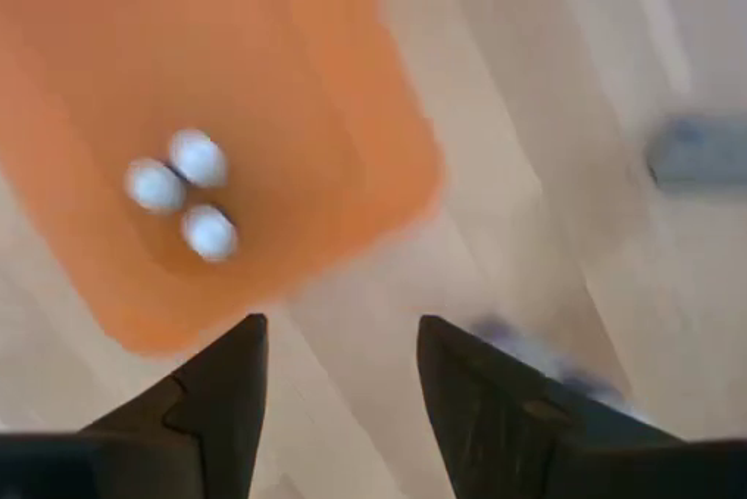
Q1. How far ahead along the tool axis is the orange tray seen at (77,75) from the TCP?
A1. 0.12 m.

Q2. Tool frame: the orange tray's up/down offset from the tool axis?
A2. The orange tray is 0.06 m up.

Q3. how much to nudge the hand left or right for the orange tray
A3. About 0.11 m to the left.

